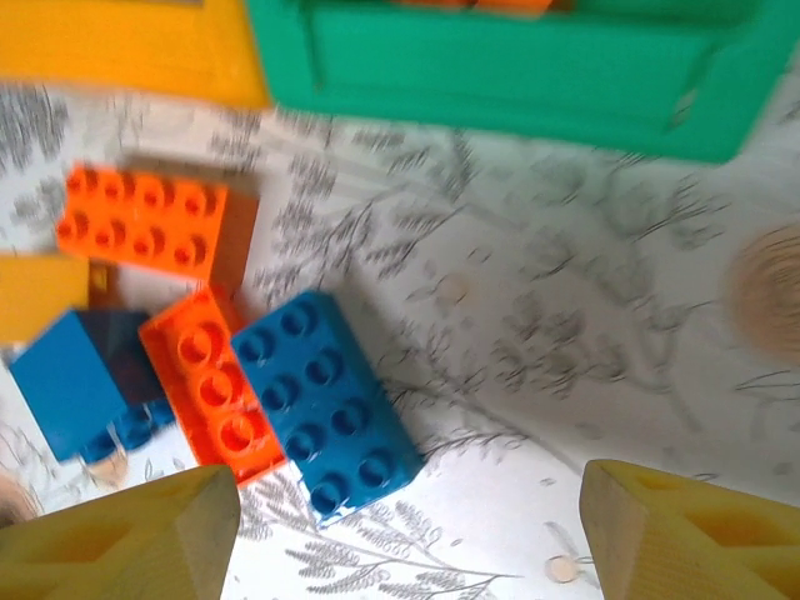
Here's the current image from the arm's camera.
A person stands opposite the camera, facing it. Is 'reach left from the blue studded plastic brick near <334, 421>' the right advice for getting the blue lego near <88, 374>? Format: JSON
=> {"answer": "no"}
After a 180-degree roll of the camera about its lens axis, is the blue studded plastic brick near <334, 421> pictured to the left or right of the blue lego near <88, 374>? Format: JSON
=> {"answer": "left"}
